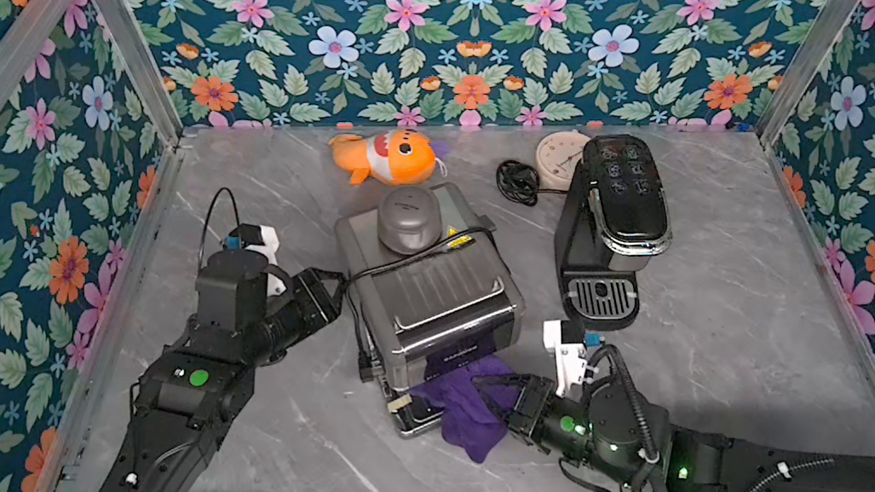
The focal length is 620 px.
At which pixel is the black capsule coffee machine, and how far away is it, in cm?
(613, 211), 82.0 cm
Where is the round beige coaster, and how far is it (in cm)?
(558, 154), 115.4 cm
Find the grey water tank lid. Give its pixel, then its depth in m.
(409, 216), 0.705 m
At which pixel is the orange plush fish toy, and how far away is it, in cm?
(400, 157), 106.8 cm
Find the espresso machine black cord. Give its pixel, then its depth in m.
(492, 243), 0.760 m
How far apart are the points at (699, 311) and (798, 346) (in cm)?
14.7
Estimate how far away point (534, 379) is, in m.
0.690
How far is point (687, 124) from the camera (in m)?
1.253
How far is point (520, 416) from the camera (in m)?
0.658
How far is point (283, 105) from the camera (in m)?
1.222
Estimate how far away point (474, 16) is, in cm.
108.0
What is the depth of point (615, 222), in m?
0.814
